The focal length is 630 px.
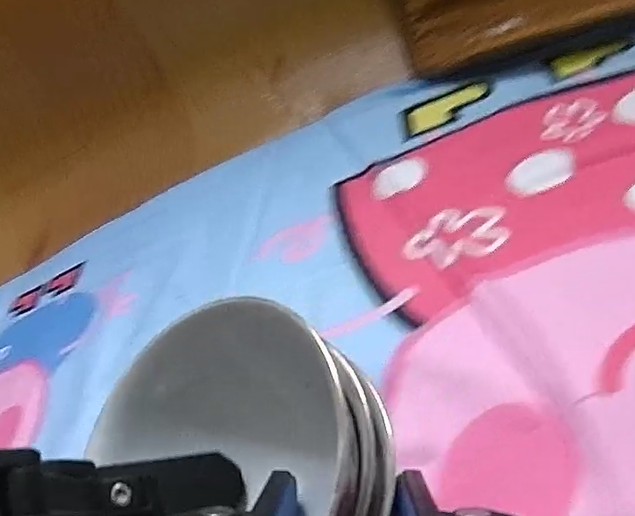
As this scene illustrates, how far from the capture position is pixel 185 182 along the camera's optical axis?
45.3 cm

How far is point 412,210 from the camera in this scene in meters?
0.284

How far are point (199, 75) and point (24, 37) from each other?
0.482ft

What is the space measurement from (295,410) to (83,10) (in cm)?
40.5

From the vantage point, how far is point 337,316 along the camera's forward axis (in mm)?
254

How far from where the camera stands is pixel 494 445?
17.5 cm

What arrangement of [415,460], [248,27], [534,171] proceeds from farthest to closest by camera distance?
[248,27]
[534,171]
[415,460]

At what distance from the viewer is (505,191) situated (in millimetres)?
263

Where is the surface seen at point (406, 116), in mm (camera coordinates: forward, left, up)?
(368, -52, 84)

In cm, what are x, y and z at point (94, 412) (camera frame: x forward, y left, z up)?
(28.7, 10.8, -7.2)

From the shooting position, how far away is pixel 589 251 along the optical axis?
21.4 cm

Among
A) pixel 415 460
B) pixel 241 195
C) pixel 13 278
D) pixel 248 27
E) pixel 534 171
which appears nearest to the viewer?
pixel 415 460

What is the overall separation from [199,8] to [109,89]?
0.098 meters

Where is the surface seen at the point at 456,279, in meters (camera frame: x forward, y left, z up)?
(0.235, -0.052, -0.007)

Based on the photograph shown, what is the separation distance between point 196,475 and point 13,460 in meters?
0.045

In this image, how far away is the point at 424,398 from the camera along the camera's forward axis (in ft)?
0.658

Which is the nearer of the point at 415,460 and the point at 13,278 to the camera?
the point at 415,460

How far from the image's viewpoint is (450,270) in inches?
9.45

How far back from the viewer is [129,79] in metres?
0.476

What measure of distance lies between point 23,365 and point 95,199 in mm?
176

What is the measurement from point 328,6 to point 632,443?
384 mm

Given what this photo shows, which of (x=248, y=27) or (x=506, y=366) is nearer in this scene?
(x=506, y=366)
